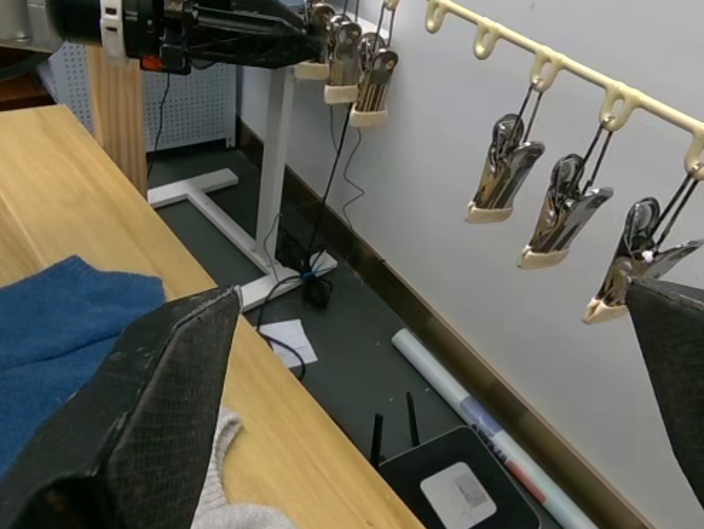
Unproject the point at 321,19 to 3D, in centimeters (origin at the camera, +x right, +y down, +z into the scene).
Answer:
(-1.8, -14.1, 31.3)

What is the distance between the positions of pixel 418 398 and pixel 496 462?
20.2 centimetres

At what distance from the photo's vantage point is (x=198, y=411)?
8.7 centimetres

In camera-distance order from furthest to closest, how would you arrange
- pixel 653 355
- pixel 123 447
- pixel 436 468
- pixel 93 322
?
pixel 436 468
pixel 93 322
pixel 653 355
pixel 123 447

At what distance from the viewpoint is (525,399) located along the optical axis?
3.730 feet

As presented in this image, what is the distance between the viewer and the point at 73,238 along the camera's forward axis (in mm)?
468

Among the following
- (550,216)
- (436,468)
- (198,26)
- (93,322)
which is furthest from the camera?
(436,468)

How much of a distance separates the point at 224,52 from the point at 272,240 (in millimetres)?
1050

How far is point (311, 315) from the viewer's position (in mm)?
1292

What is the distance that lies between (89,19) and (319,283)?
3.446ft

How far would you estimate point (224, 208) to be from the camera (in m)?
1.563

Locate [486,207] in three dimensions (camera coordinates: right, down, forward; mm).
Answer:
(62, -26, 249)

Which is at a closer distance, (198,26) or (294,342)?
(198,26)

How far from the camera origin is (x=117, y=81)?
1.842ft

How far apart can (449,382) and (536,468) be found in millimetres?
235

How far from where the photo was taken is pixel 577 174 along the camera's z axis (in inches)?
8.24

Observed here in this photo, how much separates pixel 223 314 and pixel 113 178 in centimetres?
50.0

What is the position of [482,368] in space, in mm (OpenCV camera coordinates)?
(279, 220, 1179)

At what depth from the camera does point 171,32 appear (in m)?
0.306

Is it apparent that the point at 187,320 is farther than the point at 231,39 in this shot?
No

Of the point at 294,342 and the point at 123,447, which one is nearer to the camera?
the point at 123,447

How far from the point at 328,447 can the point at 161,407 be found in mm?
298

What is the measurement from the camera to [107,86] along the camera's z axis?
1.836 ft
